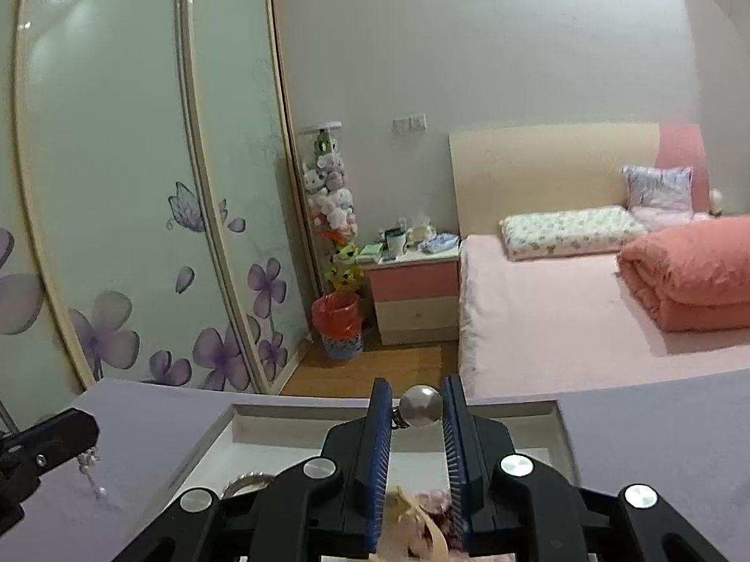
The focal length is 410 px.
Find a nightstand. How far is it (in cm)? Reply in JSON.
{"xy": [416, 289], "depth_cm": 201.3}
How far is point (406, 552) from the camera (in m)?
0.226
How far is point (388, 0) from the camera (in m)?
1.845
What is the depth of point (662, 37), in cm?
168.5
